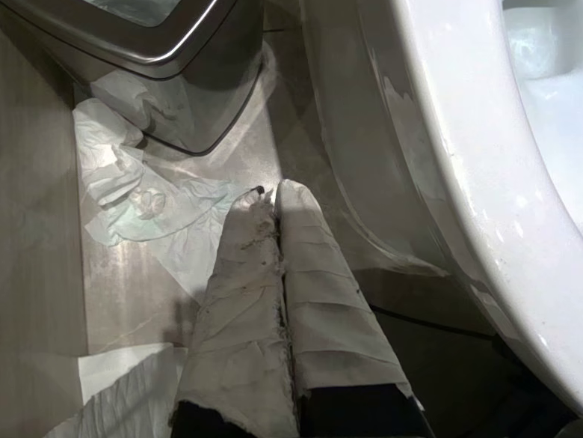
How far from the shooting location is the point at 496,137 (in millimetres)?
229

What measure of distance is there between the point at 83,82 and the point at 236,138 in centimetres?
21.4

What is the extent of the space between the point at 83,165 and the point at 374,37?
0.50 m

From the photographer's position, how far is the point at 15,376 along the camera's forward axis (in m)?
0.44

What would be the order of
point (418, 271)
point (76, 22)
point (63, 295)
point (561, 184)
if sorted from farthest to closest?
point (418, 271)
point (63, 295)
point (561, 184)
point (76, 22)

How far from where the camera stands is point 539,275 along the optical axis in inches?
8.70

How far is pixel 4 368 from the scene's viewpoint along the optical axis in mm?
423

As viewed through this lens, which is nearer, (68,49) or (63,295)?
(68,49)

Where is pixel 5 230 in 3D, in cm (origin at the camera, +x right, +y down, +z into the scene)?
(-27.8, 1.1, 44.4)

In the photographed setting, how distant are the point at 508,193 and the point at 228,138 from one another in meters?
0.50

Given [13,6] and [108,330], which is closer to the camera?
[13,6]

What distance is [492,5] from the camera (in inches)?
9.31

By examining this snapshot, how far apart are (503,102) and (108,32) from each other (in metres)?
0.27

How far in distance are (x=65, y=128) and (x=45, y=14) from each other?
0.957 feet

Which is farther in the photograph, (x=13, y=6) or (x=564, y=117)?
(x=564, y=117)

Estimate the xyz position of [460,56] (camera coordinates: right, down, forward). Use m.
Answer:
(0.075, -0.073, 0.232)

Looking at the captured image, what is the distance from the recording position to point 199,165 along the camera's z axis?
671 mm

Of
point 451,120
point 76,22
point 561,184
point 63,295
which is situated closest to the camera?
point 451,120

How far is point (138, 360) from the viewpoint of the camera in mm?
618

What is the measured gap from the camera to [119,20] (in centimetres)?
35.3

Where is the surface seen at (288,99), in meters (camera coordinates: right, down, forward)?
(-0.006, -0.168, 0.694)

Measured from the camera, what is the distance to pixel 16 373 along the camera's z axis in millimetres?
444

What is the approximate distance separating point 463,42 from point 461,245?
0.09 meters
